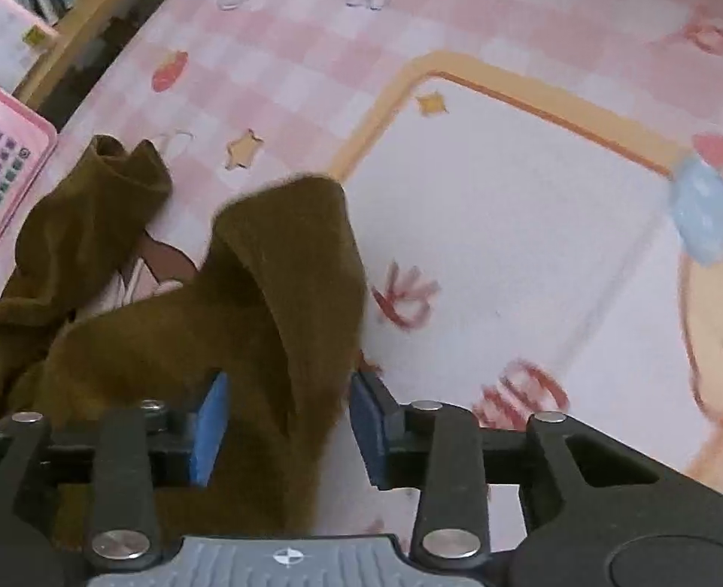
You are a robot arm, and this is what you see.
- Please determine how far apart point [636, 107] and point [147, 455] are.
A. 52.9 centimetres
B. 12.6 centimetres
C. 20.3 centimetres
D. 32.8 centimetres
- C. 20.3 centimetres
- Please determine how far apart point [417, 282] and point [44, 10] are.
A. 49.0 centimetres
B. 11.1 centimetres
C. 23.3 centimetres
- A. 49.0 centimetres
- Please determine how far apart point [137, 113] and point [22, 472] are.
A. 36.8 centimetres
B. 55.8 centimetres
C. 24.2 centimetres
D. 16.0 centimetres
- A. 36.8 centimetres
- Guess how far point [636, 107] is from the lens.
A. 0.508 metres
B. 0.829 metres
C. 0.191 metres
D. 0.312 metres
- C. 0.191 metres
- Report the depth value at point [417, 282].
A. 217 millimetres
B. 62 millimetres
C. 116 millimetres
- A. 217 millimetres
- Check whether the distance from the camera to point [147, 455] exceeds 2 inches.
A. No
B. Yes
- B. Yes
